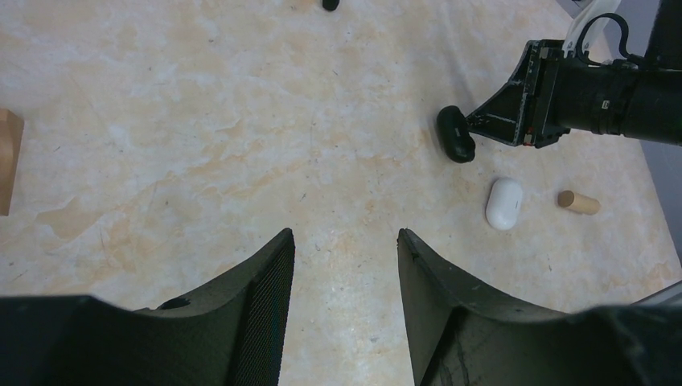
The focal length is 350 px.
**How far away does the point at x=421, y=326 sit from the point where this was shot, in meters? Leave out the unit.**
0.100

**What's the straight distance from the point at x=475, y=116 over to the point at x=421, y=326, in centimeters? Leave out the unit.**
34.0

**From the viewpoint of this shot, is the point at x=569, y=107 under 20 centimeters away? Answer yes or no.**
no

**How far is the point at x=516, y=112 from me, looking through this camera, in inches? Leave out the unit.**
13.9

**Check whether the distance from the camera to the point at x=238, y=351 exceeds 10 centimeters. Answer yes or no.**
no

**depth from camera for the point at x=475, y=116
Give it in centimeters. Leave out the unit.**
39.1

